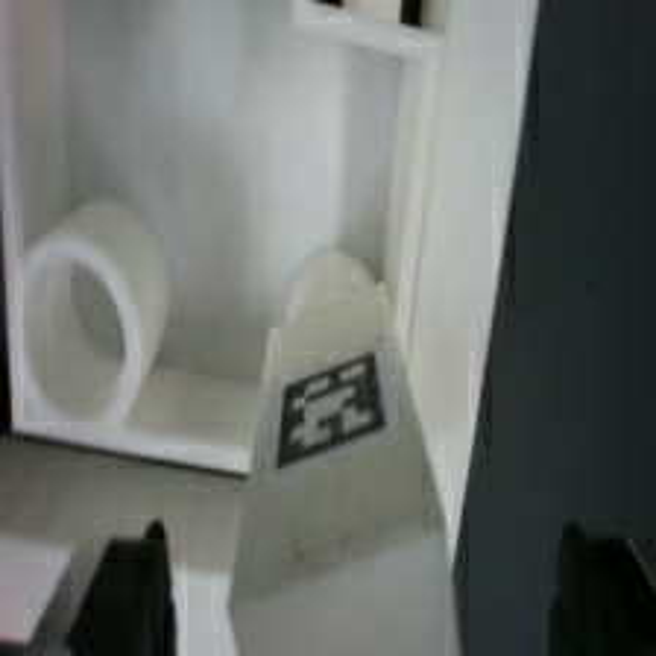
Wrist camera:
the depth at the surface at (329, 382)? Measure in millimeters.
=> approx. 95 mm
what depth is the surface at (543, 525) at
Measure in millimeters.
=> approx. 170 mm
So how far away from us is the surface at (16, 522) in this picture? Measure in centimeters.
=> approx. 13.1 cm
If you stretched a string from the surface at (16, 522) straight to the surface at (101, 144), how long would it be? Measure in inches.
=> approx. 2.6 in
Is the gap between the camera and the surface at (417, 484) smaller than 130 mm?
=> yes
